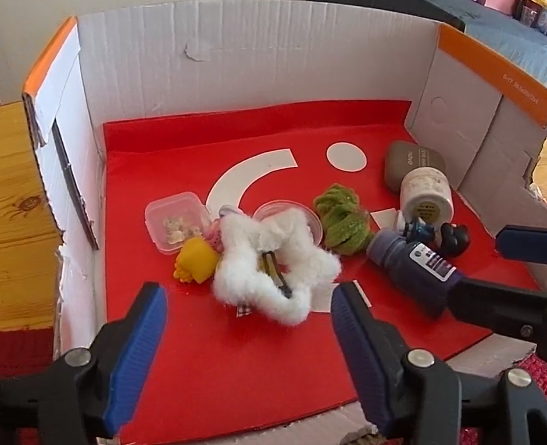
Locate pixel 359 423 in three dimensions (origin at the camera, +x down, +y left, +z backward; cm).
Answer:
(7.7, -3.4, -11.8)

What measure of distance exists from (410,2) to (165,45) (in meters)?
0.82

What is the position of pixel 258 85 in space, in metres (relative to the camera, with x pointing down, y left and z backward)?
(-0.099, 0.010, -0.245)

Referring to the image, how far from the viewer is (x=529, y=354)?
0.12m

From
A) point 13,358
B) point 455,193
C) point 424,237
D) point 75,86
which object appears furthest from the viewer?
point 455,193

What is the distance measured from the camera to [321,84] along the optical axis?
10.23 inches

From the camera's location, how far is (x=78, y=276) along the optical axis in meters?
0.14

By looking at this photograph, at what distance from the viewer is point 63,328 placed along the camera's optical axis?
0.11 metres

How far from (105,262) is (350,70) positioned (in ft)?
0.73

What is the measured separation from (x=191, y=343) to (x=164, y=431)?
0.04 metres

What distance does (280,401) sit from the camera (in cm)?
14.4

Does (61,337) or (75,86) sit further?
(75,86)

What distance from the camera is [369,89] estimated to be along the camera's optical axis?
27.3 cm

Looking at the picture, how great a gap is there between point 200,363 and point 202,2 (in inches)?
8.16

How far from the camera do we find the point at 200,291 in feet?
0.59

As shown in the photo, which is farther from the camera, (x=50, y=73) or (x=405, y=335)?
(x=405, y=335)

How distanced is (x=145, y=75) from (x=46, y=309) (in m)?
0.16

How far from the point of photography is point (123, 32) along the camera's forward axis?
7.22 inches

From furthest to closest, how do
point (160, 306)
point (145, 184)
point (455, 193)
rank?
point (455, 193)
point (145, 184)
point (160, 306)

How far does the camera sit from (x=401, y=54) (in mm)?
255

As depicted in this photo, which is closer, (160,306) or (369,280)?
(160,306)

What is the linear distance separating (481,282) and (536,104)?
0.14 metres

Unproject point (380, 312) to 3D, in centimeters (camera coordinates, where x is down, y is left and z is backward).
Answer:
(4.9, -5.8, -18.3)
